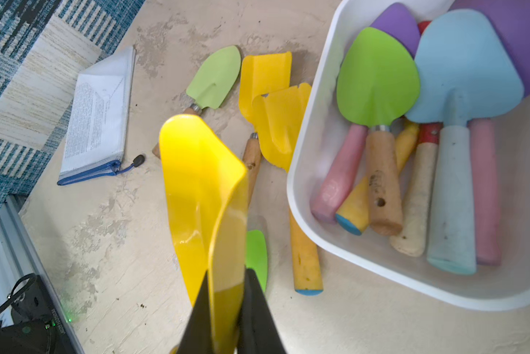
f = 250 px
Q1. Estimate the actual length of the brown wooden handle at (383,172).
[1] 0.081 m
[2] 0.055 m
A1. 1

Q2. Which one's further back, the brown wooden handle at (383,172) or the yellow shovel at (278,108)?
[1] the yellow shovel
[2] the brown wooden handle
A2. 1

